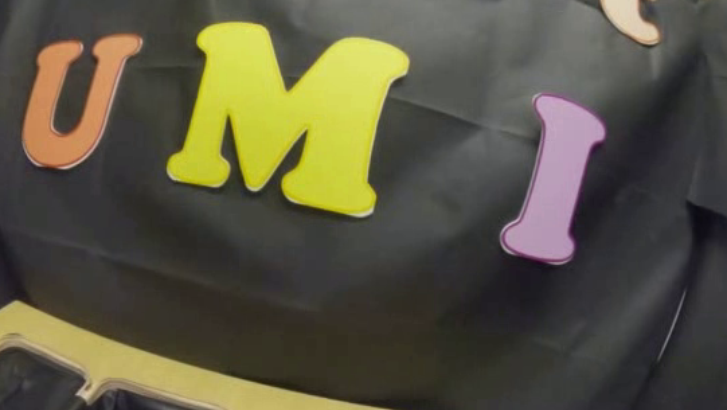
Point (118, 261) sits 74 cm from the camera.
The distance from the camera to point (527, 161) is 73 cm.
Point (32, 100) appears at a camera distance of 72 cm.
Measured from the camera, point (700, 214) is 81 cm away.
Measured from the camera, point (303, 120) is 72 cm away.
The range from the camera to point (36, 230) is 74 cm.
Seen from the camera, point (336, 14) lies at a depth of 71 cm.
